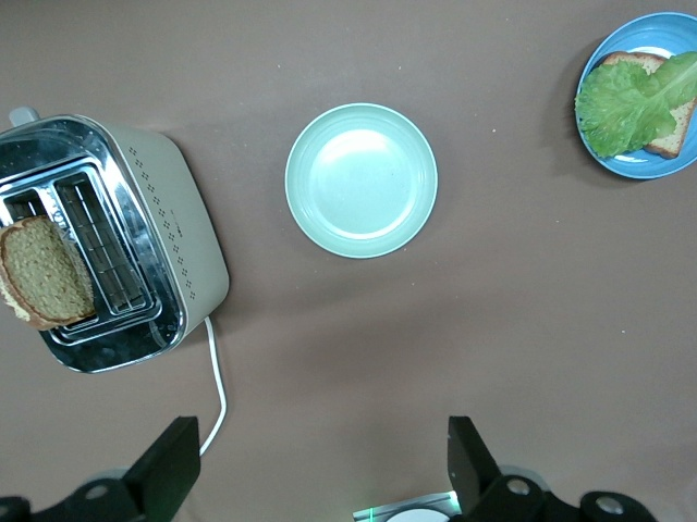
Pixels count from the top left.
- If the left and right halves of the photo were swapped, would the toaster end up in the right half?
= yes
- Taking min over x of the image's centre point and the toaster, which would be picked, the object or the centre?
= the object
